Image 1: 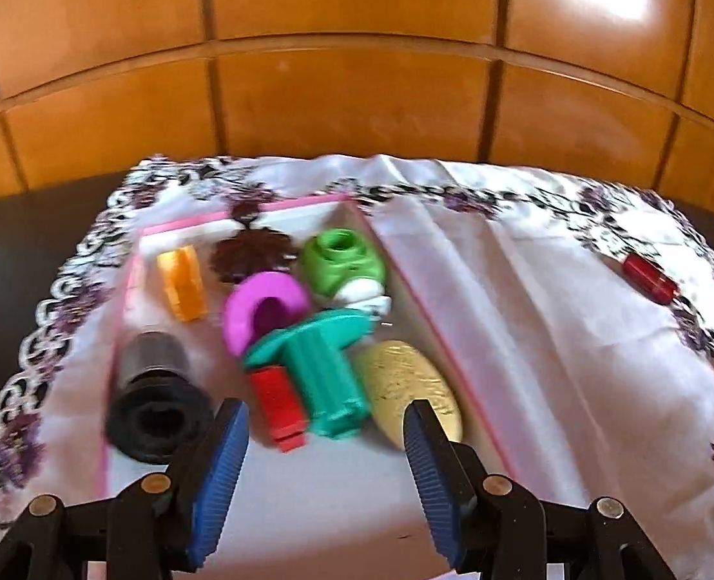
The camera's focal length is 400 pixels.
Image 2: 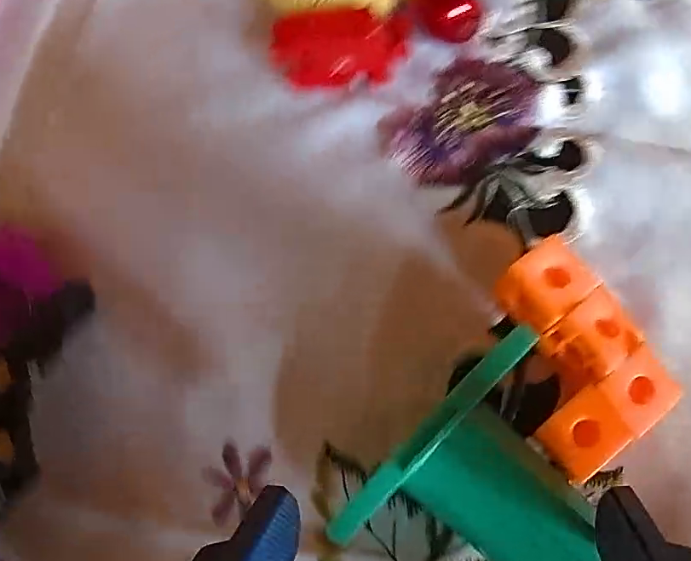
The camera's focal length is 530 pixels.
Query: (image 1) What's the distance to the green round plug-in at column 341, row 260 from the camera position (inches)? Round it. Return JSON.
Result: {"estimate_in": 10}
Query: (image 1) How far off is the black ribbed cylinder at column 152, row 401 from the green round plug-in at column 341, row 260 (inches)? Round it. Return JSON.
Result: {"estimate_in": 6}
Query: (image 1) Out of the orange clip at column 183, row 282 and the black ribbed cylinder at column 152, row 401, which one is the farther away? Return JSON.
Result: {"estimate": "orange clip"}
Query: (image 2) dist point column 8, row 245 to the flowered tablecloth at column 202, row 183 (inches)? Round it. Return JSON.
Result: {"estimate_in": 3}
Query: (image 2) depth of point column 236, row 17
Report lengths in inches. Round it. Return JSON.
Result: {"estimate_in": 8}
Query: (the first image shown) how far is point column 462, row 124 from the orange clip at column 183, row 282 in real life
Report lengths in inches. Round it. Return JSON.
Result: {"estimate_in": 18}
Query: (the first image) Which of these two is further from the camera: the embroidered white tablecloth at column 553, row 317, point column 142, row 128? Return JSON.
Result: {"estimate": "point column 142, row 128"}
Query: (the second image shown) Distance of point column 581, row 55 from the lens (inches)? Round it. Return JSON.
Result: {"estimate_in": 7}
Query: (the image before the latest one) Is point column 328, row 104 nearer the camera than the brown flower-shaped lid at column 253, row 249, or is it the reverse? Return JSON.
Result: {"estimate": "brown flower-shaped lid at column 253, row 249"}
